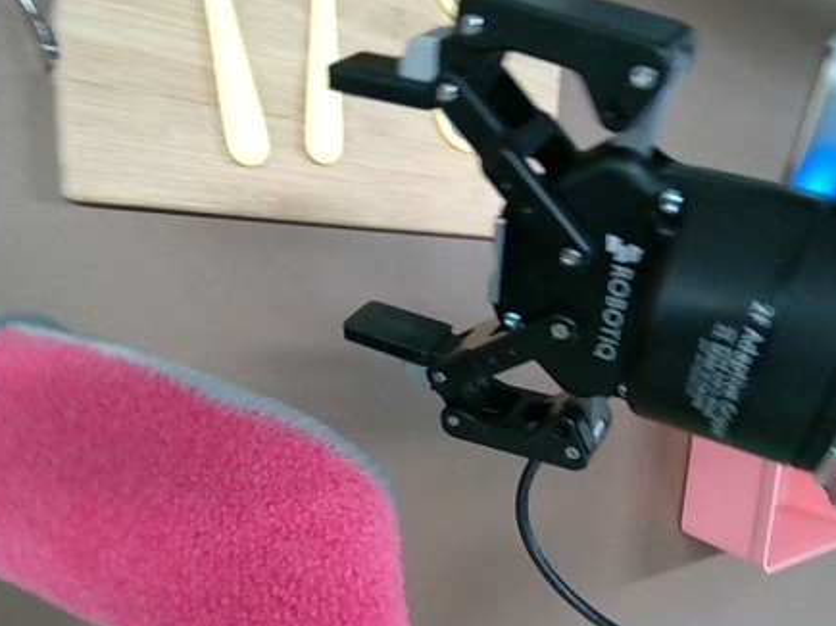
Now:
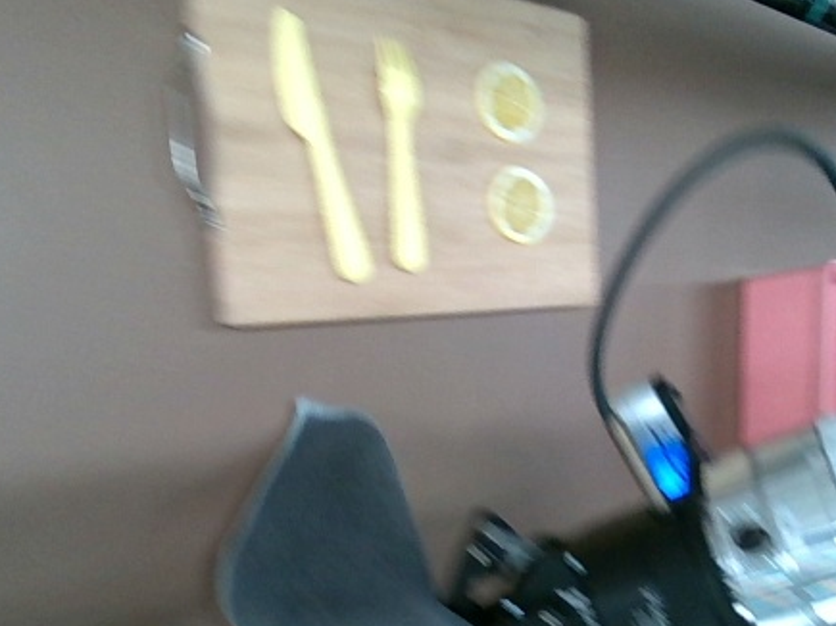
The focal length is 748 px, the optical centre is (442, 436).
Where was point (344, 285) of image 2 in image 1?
[231, 166]
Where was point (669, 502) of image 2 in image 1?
moved
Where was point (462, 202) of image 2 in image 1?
hidden
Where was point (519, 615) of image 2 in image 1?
moved
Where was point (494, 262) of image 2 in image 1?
[430, 170]
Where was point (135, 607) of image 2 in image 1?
out of view
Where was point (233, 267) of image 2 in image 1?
[75, 118]
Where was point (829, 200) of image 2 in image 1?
hidden
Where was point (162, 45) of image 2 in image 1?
out of view
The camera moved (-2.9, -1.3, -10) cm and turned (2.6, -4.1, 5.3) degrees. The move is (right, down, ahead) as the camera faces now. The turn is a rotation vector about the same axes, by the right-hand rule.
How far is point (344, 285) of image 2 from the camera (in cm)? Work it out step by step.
Same point in image 1: (231, 166)
Lens distortion: small
Corrected for the turn = (231, 166) rotated by (-2.6, 4.1, -5.3) degrees = (269, 226)
Shift in x = 269 - 344 = -75 px
Pixels from centre = 269 - 442 = -173 px
Depth = (focal length * move right - pixels from centre * move ahead) / shift = (748 * (-2.9) - (-173) * (-10)) / (-75) = (-2169.2 - 1730) / (-75) = -3899.2 / (-75) = 52.0 cm
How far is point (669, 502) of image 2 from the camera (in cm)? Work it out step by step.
Same point in image 1: it moved, so can't triangulate
Depth by eye: about 35.0 cm
